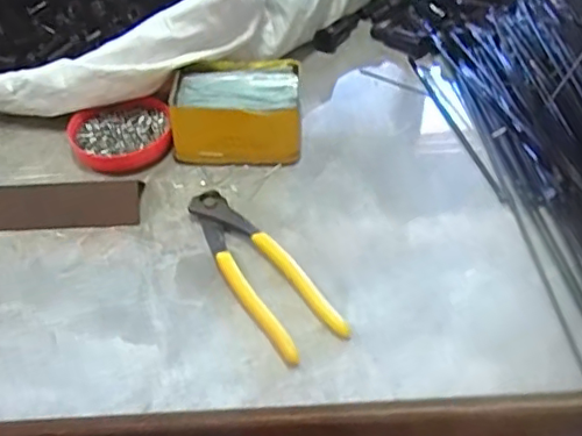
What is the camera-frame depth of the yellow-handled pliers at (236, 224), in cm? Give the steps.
Edge pixels: (188, 208), (298, 354)
Physical size across the line of sight ≈ 13.2 cm
Apparent size = √((298 − 188)² + (354 − 208)²) = 183 px
Focal length ≈ 650 px
Distance = focal length × physical size ÷ apparent size = 650 × 13.2 ÷ 183 = 46.9 cm
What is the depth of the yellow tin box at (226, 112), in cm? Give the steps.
Edge pixels: (169, 112), (300, 112)
Physical size across the line of sight ≈ 11.4 cm
Apparent size = 300 − 169 = 131 px
Distance = focal length × physical size ÷ apparent size = 650 × 11.4 ÷ 131 = 56.6 cm
